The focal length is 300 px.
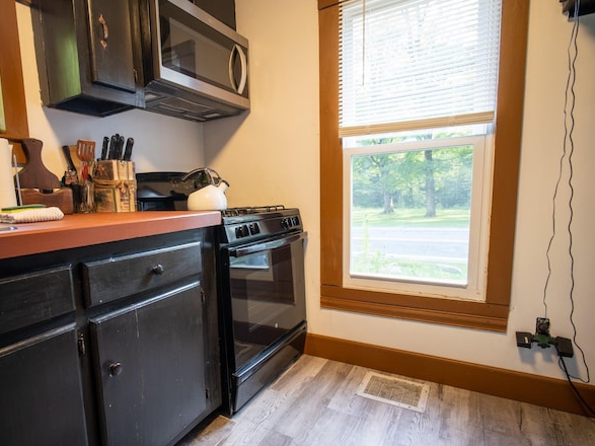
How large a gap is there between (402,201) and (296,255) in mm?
664

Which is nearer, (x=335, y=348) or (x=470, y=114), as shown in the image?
(x=470, y=114)

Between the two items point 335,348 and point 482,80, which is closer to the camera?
point 482,80

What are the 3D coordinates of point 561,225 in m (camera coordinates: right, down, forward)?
(1.14, 0.01, 1.34)

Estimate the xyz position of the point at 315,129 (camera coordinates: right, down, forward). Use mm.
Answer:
(103, -549, 1748)

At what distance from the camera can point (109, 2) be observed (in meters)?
1.18

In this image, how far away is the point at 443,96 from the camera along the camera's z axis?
1.45 metres

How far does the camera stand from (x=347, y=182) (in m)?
1.71

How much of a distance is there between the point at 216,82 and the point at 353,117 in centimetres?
78

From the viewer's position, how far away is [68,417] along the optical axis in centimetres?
77

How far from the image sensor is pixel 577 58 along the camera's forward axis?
1.26 metres

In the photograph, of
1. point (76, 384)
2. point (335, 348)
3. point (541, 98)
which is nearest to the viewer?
point (76, 384)

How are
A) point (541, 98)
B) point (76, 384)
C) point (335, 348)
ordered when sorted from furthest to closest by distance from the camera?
point (335, 348)
point (541, 98)
point (76, 384)

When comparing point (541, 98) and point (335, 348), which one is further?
point (335, 348)

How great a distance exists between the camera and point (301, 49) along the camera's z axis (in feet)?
5.68

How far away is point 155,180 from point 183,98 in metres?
0.46

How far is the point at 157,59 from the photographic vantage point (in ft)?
4.22

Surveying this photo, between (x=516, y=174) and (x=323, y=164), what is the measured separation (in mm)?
914

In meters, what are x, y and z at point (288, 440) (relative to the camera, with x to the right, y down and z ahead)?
(-0.04, 0.88, 1.22)

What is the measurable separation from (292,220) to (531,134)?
118 centimetres

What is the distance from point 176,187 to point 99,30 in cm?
71

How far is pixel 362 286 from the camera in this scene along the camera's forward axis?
174 cm

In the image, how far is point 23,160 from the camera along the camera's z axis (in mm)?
1222
